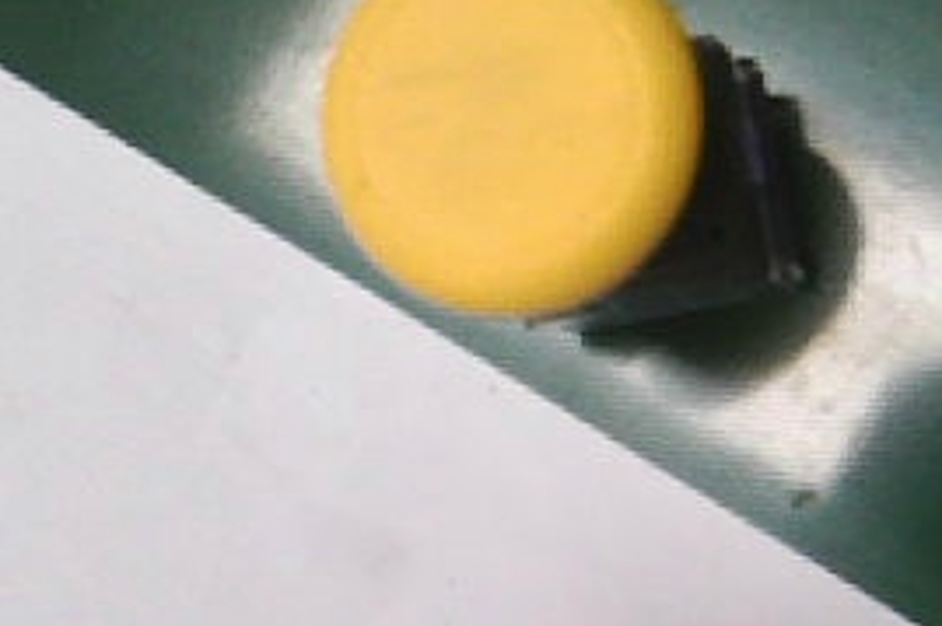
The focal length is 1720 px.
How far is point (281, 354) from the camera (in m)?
0.320
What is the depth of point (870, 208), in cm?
23.3
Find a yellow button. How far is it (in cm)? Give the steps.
Position in the image: (509, 120)
Edges: (323, 118), (702, 118)
Size in pixels = 702 - 323 = 379 px
Physical size ≈ 3.8 cm
Depth = focal length * physical size / size in pixels = 1720 * 3.8 / 379 = 17.2 cm
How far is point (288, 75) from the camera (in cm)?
24.9
